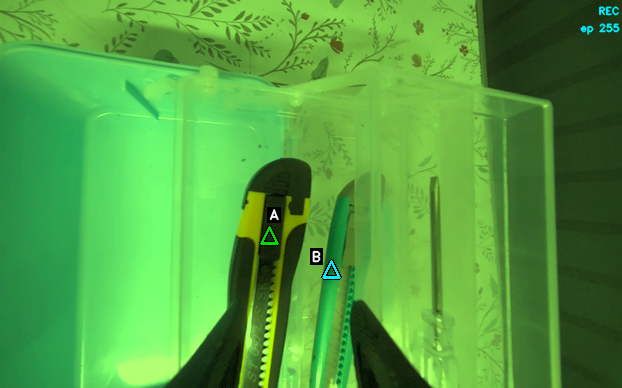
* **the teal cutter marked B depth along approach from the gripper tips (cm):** 3.7
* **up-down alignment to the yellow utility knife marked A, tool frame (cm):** up: 1.3
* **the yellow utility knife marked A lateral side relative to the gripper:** left
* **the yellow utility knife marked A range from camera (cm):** 11.9
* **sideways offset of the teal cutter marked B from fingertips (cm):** right: 2.1
